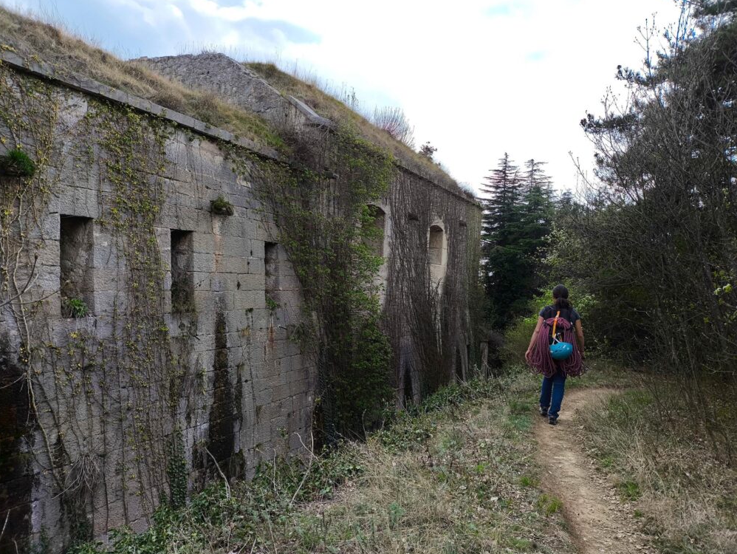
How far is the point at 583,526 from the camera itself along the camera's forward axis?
11.8 feet

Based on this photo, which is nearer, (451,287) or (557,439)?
(557,439)

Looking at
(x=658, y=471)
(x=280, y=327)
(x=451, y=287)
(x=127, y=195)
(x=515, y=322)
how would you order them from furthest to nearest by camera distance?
(x=515, y=322)
(x=451, y=287)
(x=280, y=327)
(x=127, y=195)
(x=658, y=471)

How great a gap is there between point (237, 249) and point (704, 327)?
214 inches

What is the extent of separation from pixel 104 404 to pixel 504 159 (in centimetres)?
2729

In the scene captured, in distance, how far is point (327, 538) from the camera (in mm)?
3467

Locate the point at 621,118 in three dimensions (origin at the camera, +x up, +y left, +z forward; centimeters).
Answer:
(252, -402, 756)

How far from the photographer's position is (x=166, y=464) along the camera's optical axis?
5.41m

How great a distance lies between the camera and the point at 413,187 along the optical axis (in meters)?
11.2

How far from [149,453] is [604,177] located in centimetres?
844

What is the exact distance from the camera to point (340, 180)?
8337 millimetres

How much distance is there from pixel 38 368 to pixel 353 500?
9.99ft

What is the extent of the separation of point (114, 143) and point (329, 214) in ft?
12.0

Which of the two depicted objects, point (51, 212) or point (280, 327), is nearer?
point (51, 212)

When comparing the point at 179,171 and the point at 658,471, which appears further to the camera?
the point at 179,171

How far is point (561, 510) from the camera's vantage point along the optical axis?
3801 mm

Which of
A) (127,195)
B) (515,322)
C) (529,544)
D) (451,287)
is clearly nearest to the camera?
(529,544)

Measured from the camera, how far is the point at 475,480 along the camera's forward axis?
13.9ft

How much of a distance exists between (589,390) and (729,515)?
4.94 m

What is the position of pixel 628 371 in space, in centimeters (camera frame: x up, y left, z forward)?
(-186, -515, 941)

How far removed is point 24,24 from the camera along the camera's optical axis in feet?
16.3

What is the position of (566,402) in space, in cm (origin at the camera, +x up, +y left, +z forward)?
(-190, -299, 723)

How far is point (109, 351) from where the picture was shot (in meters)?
4.90
